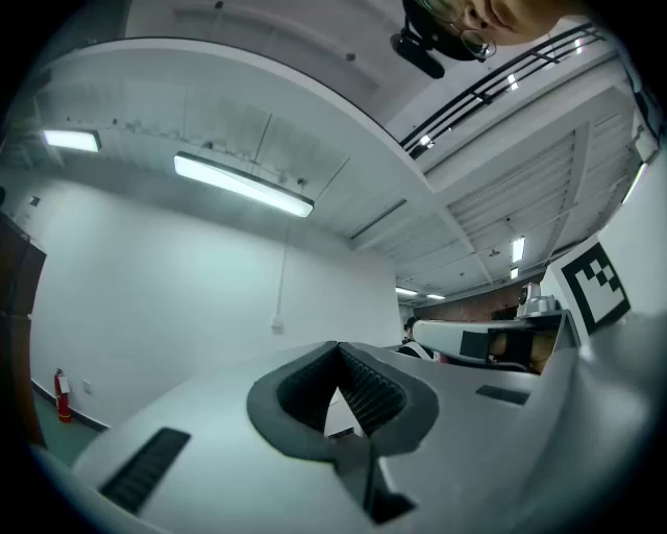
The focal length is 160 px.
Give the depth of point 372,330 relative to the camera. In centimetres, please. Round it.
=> 203 centimetres
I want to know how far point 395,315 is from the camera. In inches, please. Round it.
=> 95 inches
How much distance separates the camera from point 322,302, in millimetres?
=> 1724 millimetres
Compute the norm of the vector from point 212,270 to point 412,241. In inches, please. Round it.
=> 102 inches
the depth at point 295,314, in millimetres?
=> 1502 millimetres
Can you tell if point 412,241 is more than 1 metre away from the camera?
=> yes
